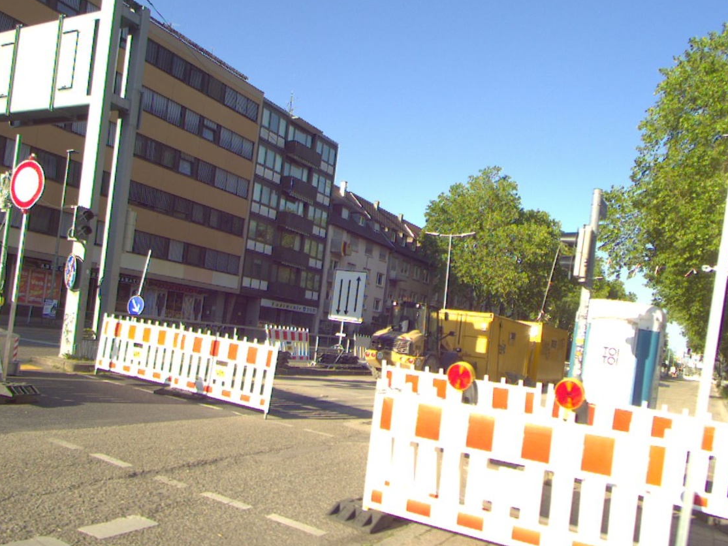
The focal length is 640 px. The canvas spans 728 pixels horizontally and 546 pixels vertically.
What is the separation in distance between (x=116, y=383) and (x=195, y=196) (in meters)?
34.8

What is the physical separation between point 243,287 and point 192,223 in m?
7.16

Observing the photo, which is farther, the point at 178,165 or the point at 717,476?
the point at 178,165

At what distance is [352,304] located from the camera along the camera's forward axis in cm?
2061

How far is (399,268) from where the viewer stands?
74221 mm

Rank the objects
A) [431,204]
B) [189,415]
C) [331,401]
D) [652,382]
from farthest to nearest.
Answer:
[431,204], [331,401], [652,382], [189,415]

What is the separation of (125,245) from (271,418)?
583 centimetres

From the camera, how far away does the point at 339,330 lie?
58.5 metres

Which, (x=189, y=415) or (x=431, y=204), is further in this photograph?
(x=431, y=204)

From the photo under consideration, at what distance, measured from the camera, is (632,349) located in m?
9.39

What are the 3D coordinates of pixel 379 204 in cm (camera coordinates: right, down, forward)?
(179, -802, 8002)

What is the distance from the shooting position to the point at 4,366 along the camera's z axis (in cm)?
997

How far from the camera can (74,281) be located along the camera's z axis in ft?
39.0

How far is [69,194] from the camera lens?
35.7 metres

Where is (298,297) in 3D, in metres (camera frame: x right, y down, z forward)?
(-5.57, 2.04, 54.80)

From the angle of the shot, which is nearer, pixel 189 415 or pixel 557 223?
pixel 189 415

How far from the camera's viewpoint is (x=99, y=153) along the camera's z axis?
488 inches

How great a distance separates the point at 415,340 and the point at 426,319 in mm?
1010

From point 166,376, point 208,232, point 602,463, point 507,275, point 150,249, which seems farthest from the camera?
point 507,275

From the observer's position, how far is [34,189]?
7.99m

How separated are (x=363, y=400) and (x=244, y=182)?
3750 cm

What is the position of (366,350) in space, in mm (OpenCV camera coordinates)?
(67, 2268, 19361)

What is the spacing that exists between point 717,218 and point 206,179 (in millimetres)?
31456
